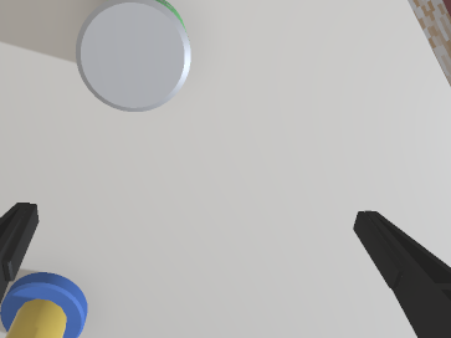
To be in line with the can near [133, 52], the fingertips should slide three centimetres left.
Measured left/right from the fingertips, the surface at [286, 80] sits ten centimetres right.
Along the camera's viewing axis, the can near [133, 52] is twenty-seven centimetres out.
